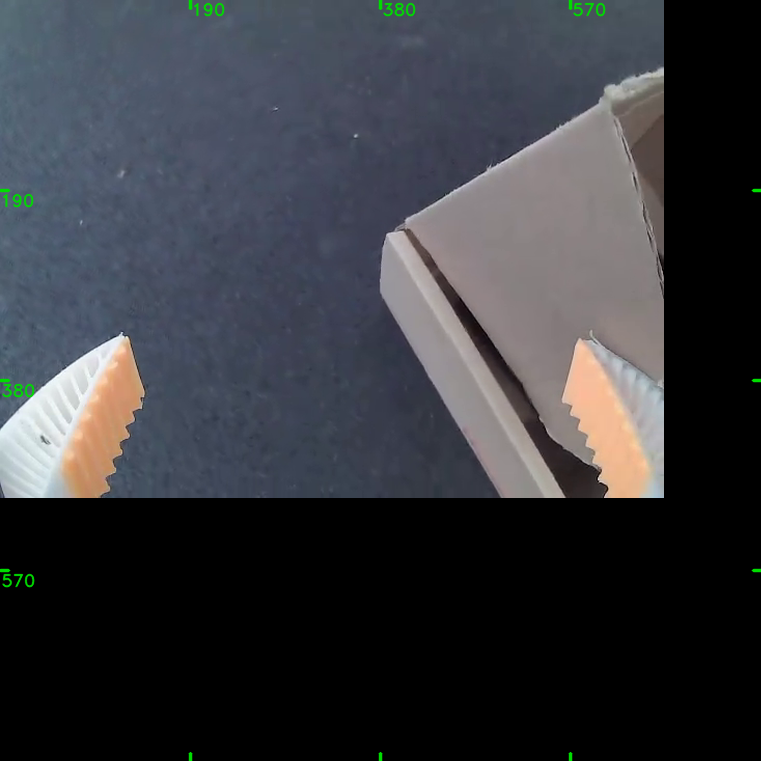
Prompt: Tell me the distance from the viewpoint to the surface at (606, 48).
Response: 32.6 centimetres.

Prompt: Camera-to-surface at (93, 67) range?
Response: It's 32.2 centimetres away.

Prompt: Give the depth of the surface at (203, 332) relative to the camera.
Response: The camera is 26.8 centimetres from the surface at (203, 332).

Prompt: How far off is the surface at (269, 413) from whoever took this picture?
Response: About 25.6 centimetres from the camera.

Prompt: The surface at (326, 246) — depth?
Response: About 28.2 centimetres from the camera.

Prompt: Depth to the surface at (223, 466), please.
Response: It's 24.8 centimetres away.

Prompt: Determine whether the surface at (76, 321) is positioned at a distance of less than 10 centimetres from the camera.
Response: No.

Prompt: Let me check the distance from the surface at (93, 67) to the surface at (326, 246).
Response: 20.4 centimetres

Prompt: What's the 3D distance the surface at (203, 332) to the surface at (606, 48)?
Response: About 30.5 centimetres, straight-line.

